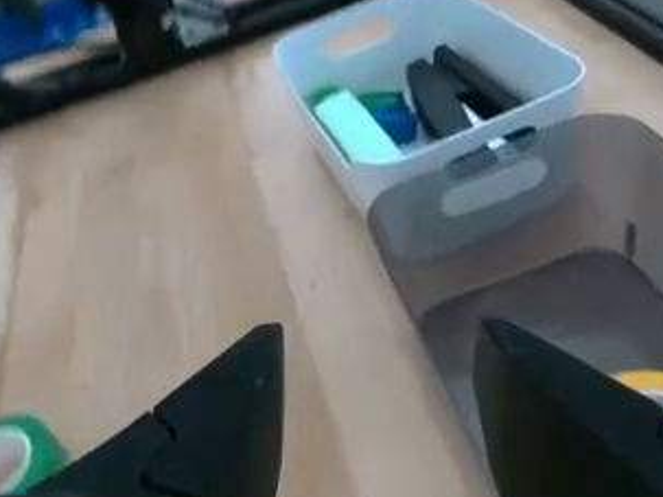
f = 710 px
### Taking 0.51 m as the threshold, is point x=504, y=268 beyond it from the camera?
no

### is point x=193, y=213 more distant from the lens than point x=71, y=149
no

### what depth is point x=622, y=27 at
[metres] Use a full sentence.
Point x=622, y=27 has a depth from the camera of 0.546 m.

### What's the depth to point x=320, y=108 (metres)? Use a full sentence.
Point x=320, y=108 appears at a camera distance of 0.467 m.

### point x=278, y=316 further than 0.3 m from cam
yes

